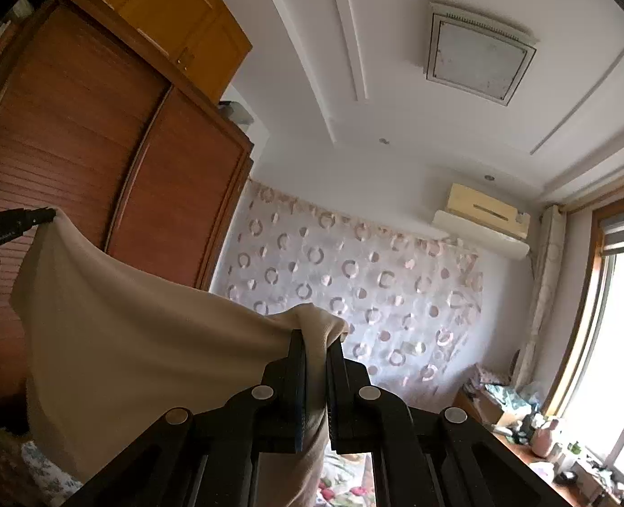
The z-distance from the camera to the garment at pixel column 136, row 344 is 0.4 ft.
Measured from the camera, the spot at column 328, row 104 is 6.4 ft away.
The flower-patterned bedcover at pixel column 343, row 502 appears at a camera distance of 2.5 ft.
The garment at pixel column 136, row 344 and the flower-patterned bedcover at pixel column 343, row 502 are 3.7 ft apart.
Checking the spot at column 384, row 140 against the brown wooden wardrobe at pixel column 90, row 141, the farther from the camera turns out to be the spot at column 384, row 140.
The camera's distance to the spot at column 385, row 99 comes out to 5.4 ft.
